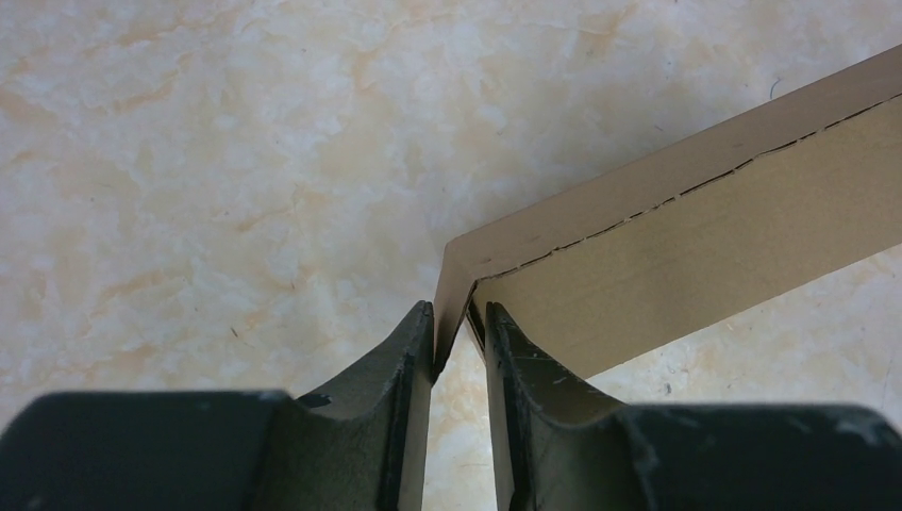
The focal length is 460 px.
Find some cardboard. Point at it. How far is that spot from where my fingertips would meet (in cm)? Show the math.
Where the fingertips would meet: at (458, 315), depth ≈ 14.9 cm
Cardboard: at (756, 207), depth ≈ 18.2 cm
Forward = object depth - fingertip depth = 18.2 - 14.9 = 3.3 cm
Right of the fingertips ≈ 12.0 cm
Down from the fingertips ≈ -3.9 cm
Total distance = √(forward² + right² + down²) = √(3.3² + 12.0² + (-3.9)²) = 13.0 cm
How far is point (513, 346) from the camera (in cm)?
10.7
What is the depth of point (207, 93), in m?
0.363
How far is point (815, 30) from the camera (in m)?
0.380
